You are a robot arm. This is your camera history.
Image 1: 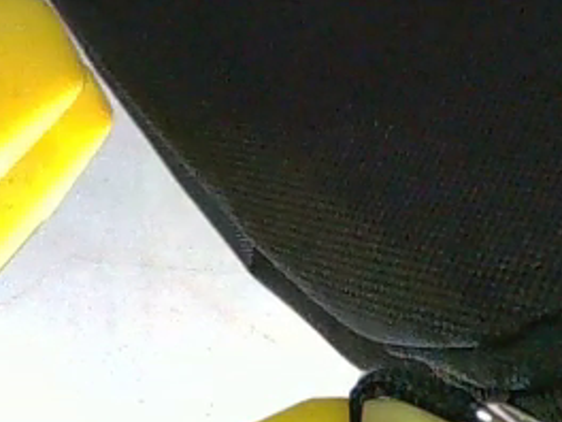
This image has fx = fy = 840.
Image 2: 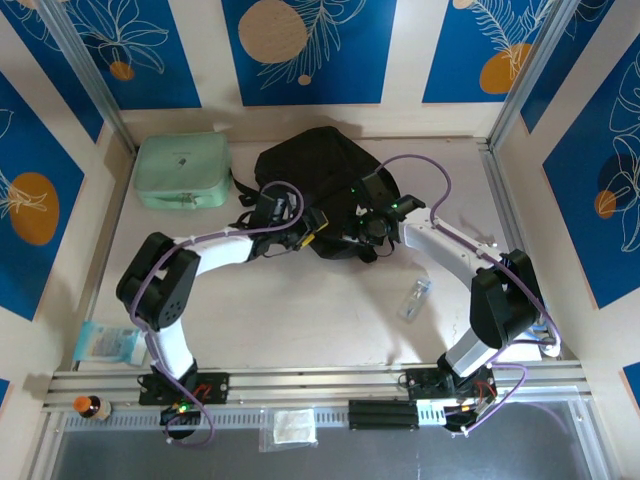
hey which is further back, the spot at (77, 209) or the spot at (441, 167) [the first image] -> the spot at (77, 209)
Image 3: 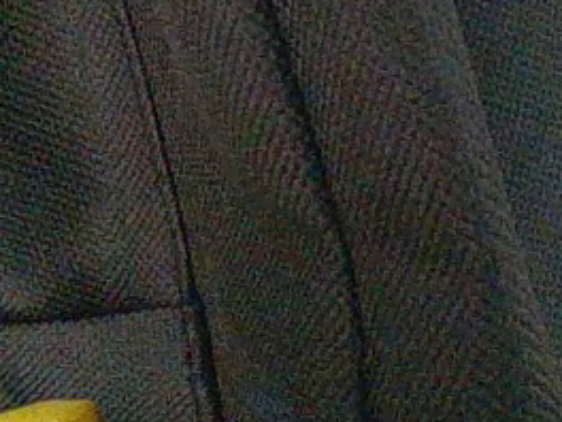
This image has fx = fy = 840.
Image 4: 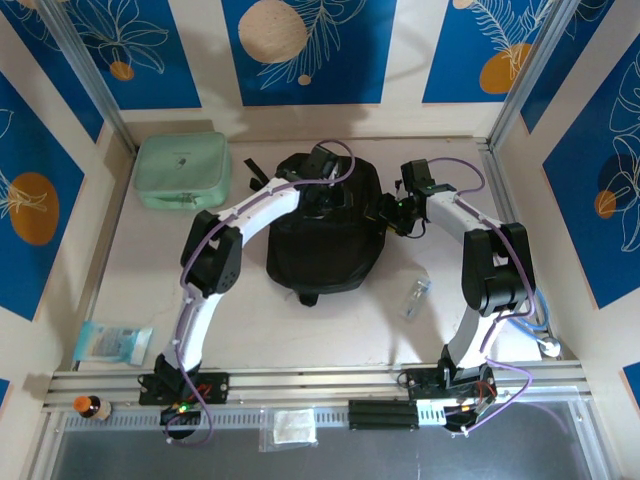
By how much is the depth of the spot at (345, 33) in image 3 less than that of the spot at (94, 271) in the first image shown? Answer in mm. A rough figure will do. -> 177 mm
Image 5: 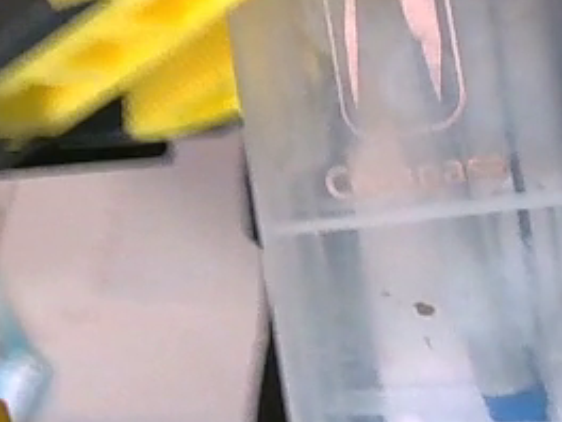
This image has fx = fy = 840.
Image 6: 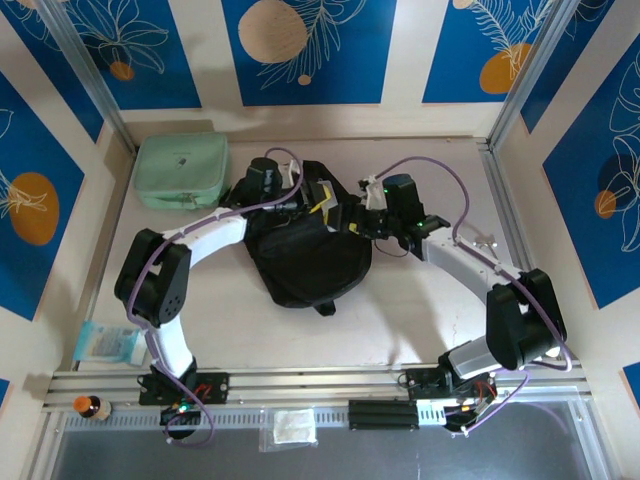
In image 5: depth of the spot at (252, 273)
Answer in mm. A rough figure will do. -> ~410 mm
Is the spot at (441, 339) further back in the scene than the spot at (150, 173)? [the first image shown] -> no
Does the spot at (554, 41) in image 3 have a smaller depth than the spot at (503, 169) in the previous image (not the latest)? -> no
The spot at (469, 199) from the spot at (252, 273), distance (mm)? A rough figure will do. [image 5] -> ~327 mm
